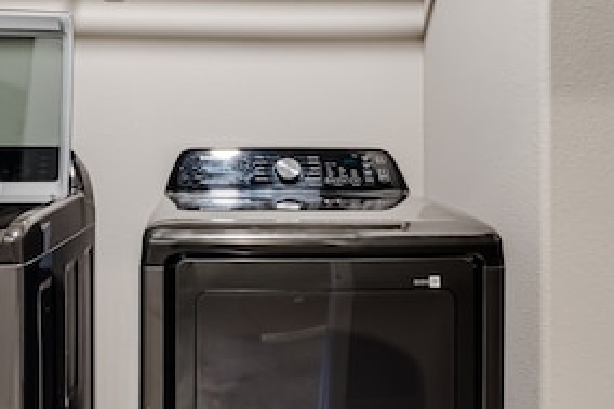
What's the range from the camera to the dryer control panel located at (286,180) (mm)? 2230 mm
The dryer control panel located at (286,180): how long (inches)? 26.8 in
